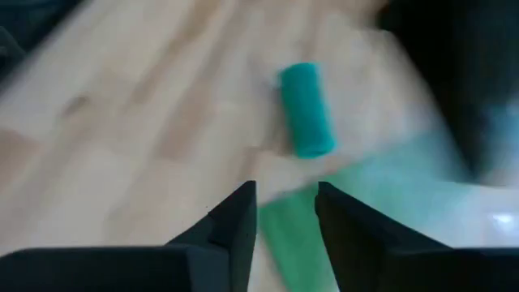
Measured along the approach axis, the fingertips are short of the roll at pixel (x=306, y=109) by 18.2 cm.
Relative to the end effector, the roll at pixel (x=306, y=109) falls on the right.
